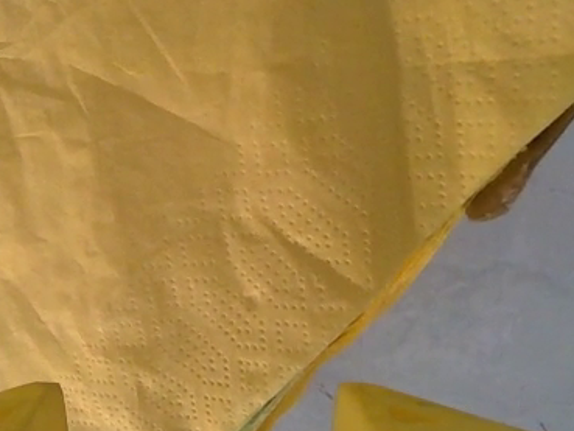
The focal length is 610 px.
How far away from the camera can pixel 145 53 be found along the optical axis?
0.333 ft

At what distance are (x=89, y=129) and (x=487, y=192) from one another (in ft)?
0.225

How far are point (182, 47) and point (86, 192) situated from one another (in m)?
0.034

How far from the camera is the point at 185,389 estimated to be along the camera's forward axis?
0.122 m

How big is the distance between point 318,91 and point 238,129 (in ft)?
0.049

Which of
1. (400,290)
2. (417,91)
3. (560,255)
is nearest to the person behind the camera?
(417,91)

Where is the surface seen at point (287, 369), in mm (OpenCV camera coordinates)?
(0, 29, 116)

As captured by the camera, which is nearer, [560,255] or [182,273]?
[182,273]

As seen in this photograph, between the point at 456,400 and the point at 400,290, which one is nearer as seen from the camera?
the point at 400,290

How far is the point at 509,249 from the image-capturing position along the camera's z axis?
0.521ft

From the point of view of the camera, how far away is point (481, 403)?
0.564ft

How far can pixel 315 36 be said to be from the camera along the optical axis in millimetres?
96

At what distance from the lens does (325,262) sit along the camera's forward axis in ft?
0.353

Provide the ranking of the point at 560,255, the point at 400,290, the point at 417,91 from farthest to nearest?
the point at 560,255 > the point at 400,290 > the point at 417,91

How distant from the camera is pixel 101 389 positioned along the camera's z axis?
4.97 inches

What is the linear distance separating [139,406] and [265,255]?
45mm

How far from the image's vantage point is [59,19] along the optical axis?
0.334 ft

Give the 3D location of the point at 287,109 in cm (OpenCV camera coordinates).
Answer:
(0.0, -1.7, 10.1)

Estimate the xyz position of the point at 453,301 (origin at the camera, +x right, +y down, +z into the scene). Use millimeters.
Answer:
(42, 22, 165)

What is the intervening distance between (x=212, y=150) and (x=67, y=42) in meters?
0.032

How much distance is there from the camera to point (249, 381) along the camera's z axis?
0.118 m

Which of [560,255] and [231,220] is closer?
[231,220]

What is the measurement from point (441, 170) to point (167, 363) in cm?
6.4
